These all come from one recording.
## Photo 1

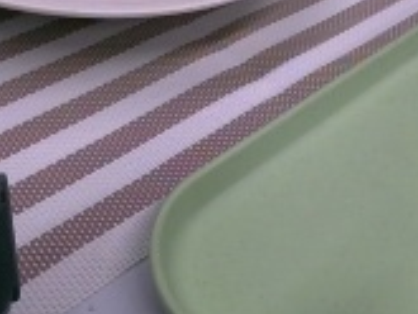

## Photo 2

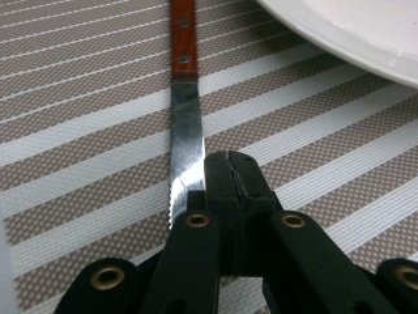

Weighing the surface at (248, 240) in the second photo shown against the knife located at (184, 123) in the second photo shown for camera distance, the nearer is the surface at (248, 240) in the second photo shown.
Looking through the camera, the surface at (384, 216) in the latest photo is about 11.4 centimeters away.
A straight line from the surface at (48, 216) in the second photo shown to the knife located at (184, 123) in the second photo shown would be 6.4 centimeters long.
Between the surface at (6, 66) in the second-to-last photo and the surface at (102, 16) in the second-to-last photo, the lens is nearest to the surface at (102, 16) in the second-to-last photo.
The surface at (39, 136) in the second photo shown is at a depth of 12.1 centimeters.
